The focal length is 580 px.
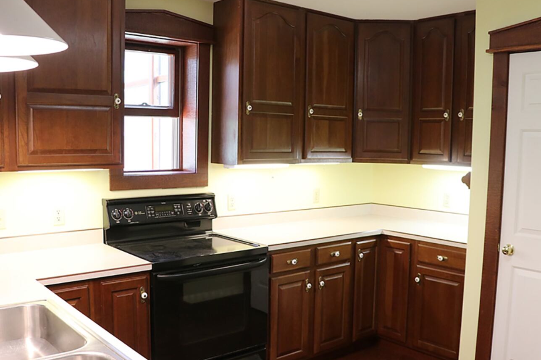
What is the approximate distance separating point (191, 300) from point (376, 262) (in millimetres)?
1543

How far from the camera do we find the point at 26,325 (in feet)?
6.75

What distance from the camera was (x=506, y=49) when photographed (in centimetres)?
317

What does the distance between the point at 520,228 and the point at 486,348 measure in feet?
2.40

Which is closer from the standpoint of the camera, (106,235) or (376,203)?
(106,235)

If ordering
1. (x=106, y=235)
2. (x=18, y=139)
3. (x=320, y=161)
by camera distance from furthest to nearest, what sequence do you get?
1. (x=320, y=161)
2. (x=106, y=235)
3. (x=18, y=139)

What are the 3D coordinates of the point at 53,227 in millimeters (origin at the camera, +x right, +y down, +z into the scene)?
(-1190, 263, 3193)

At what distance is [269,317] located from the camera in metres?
3.47

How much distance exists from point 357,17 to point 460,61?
2.54ft

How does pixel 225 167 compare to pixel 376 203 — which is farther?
pixel 376 203

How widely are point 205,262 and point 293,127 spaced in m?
1.18

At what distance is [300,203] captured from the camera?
433 cm

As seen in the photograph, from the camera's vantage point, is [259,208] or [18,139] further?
[259,208]

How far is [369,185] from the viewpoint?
4.82m

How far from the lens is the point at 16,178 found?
3052mm

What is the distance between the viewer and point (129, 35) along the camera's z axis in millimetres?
3331

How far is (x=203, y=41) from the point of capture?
360 cm

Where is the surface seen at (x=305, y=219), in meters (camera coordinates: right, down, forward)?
(0.26, 0.29, 4.36)

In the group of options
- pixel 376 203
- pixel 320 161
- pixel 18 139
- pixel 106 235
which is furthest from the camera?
pixel 376 203

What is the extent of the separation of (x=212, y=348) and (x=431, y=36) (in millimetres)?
2521

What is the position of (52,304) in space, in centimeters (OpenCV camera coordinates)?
(-78, 44, 207)

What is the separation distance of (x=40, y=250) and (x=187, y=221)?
2.89 ft

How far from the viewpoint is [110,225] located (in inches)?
130
